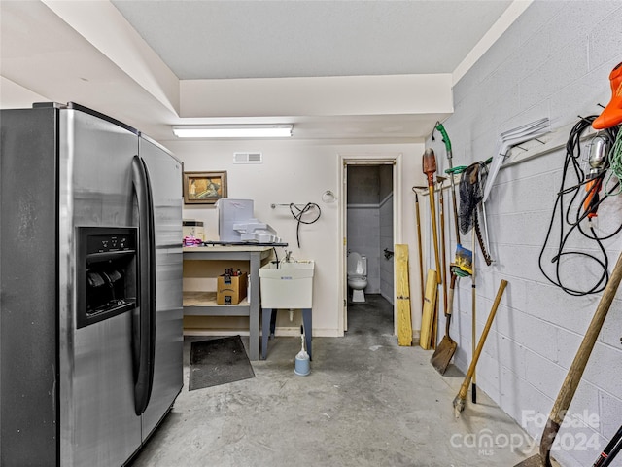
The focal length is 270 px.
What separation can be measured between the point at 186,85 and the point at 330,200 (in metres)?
1.89

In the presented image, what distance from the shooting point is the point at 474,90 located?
212 cm

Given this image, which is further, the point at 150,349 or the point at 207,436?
the point at 207,436

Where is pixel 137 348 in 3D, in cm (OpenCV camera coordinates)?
(-80, 53, 124)

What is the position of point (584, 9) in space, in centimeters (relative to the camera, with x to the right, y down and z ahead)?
(128, -104, 125)

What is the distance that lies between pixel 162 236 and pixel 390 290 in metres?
3.87

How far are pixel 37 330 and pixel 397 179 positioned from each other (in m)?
3.19

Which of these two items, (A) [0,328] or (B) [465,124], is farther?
(B) [465,124]

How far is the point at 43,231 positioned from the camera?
3.17ft

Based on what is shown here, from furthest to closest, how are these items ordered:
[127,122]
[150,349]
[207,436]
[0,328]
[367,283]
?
[367,283], [127,122], [207,436], [150,349], [0,328]

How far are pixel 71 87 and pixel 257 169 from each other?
1.72 m

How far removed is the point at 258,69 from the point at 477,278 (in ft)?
8.46

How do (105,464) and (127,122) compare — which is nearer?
(105,464)

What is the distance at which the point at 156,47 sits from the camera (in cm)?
210

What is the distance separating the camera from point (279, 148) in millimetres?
3232

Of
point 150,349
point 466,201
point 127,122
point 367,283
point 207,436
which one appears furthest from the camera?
point 367,283

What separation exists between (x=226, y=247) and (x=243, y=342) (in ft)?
3.62

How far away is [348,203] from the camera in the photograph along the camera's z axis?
519 centimetres

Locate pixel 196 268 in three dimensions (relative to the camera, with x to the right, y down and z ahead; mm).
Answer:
(-1390, 420, 3264)

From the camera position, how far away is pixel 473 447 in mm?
1521

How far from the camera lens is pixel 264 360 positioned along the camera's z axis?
2557 mm

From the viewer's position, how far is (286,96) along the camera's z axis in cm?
255

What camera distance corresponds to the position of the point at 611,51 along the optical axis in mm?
1150
